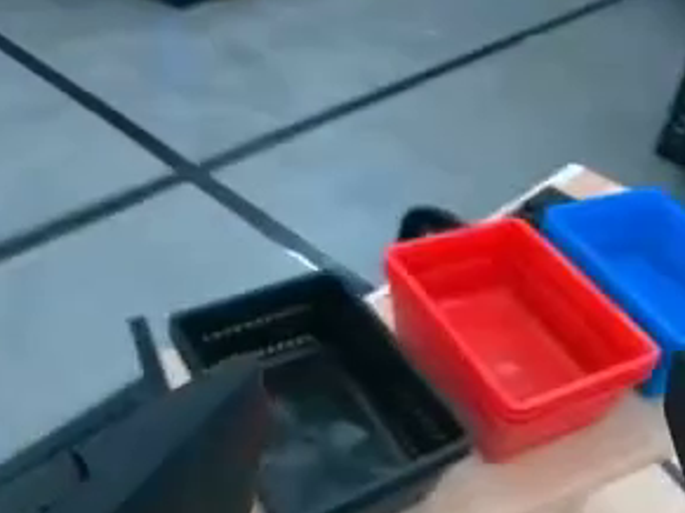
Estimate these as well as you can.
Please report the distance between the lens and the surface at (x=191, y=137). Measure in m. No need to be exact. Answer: 2.5 m
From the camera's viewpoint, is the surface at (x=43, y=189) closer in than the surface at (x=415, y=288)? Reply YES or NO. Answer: NO
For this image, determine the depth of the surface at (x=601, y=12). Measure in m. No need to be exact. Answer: 3.9 m
